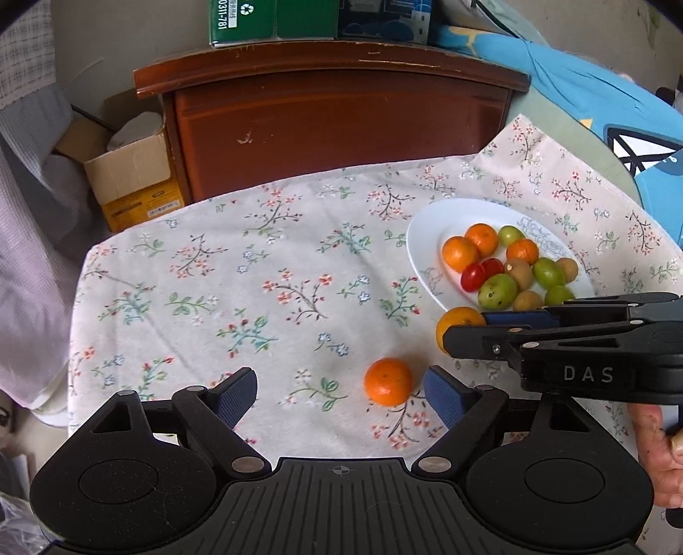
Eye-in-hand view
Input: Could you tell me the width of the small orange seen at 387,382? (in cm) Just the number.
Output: 2.9
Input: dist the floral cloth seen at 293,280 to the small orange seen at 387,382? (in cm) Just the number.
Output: 12.0
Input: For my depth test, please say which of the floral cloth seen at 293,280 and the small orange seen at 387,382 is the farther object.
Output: floral cloth
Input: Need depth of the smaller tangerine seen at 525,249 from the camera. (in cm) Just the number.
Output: 25.8
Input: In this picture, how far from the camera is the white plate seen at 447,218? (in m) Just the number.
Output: 0.310
